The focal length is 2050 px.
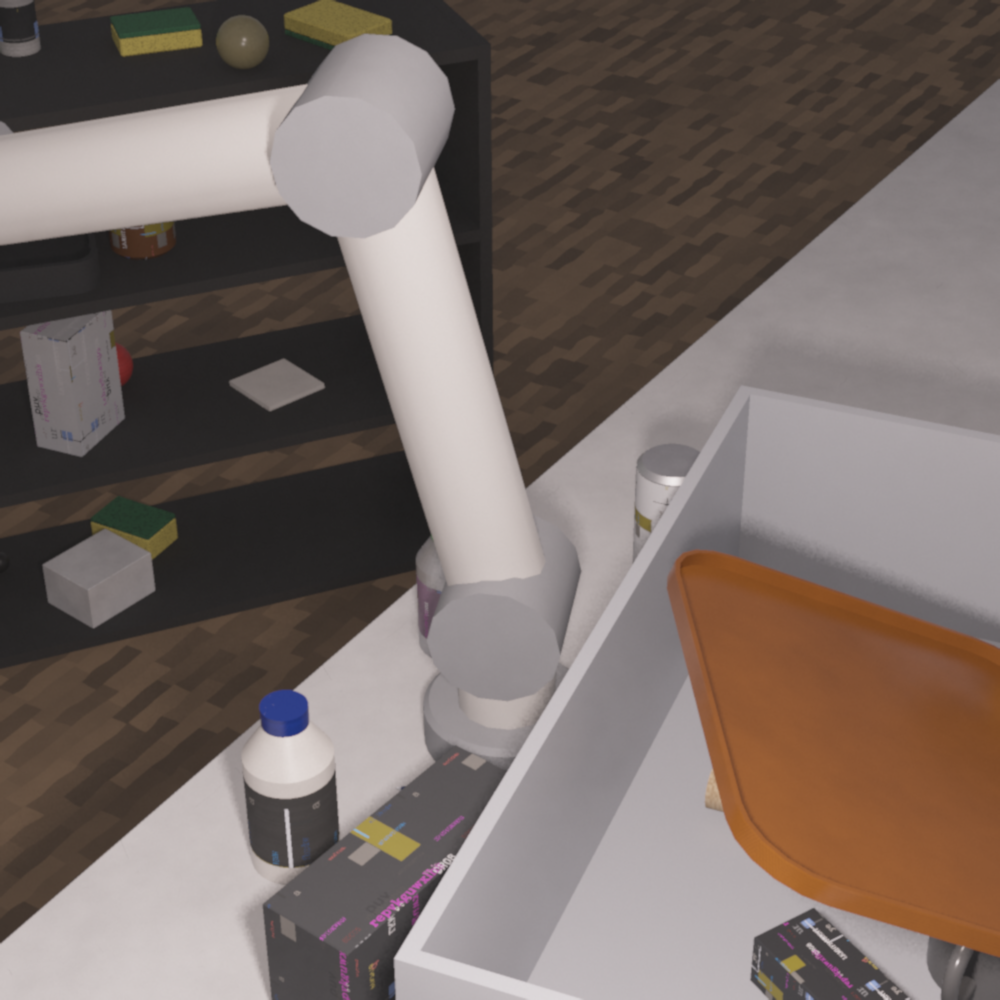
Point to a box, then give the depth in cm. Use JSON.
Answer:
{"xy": [374, 886], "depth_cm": 116.7}

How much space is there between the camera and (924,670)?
1.25 m

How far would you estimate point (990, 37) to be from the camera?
13.719 feet

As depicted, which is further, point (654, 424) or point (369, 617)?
point (369, 617)

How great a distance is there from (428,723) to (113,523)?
4.401 feet

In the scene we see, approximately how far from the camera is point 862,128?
380.4 cm

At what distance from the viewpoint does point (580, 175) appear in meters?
3.64

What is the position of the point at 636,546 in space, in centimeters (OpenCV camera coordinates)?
(9.9, 3.4, 149.0)

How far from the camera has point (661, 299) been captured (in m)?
3.25

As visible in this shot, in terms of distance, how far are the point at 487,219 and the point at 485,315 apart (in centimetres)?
12.7

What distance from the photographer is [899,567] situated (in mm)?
1494

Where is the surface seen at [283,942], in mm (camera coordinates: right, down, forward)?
(-123, 251, 1162)

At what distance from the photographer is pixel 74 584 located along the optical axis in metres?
2.50

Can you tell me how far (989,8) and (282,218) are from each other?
2.39 m

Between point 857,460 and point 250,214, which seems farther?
point 250,214

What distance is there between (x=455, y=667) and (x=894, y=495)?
35.7 centimetres

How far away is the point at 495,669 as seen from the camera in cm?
132.2

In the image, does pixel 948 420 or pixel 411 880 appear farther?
pixel 948 420
